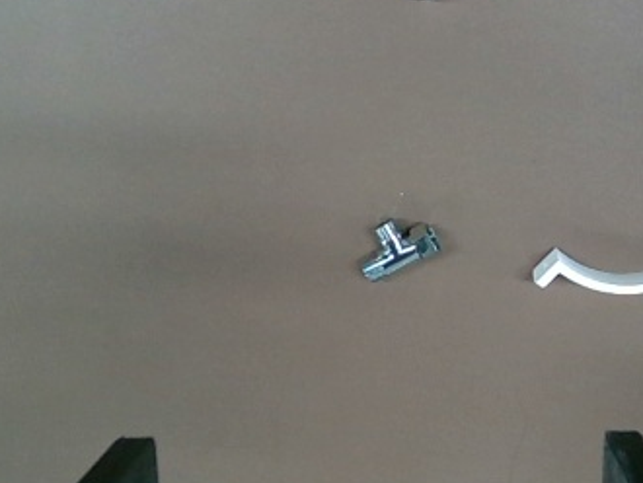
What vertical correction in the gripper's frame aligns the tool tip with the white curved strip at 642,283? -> Down by 2.2 in.
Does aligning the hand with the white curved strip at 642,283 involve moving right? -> Yes.
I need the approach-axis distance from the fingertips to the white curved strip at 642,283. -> 15.1 in.
